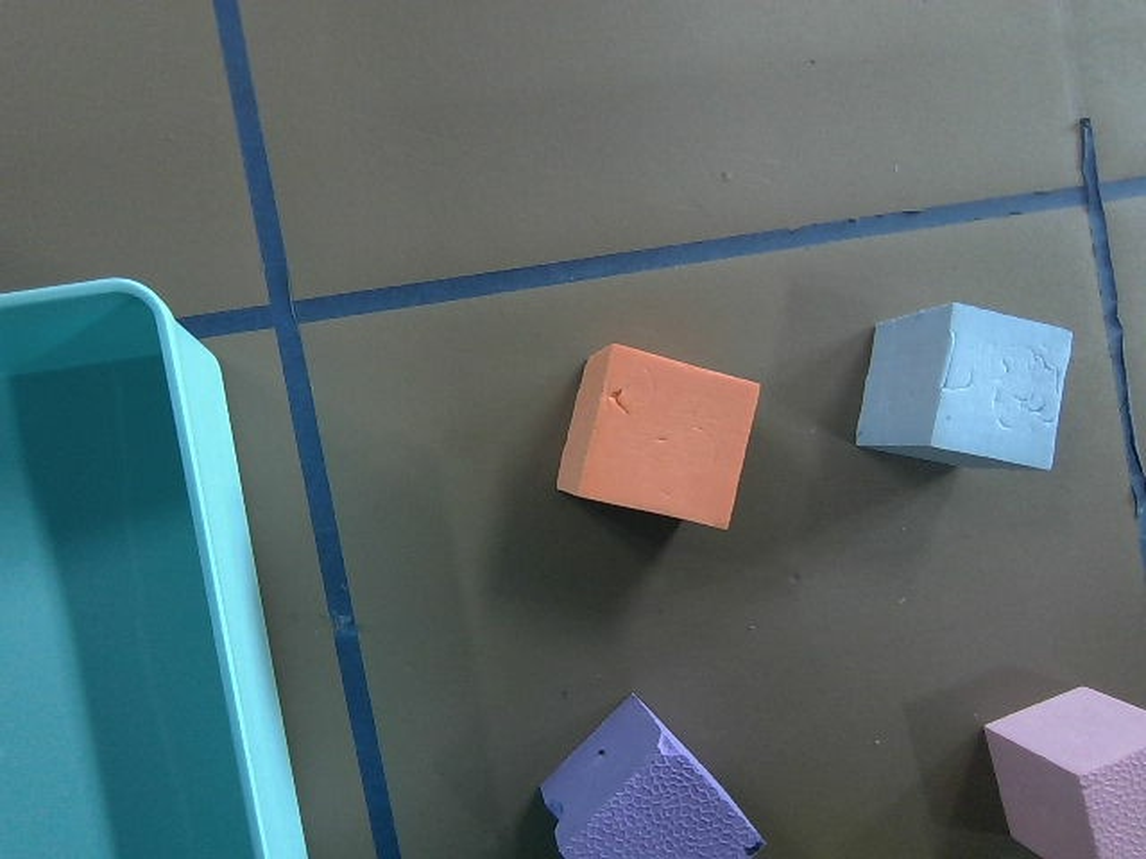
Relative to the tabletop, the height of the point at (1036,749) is 33 millimetres.
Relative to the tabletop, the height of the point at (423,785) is 0 millimetres.
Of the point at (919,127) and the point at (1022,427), the point at (919,127) is lower.
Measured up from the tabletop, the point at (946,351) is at 58 millimetres.
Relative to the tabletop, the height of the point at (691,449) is 58 millimetres.
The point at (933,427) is 58 millimetres above the tabletop.
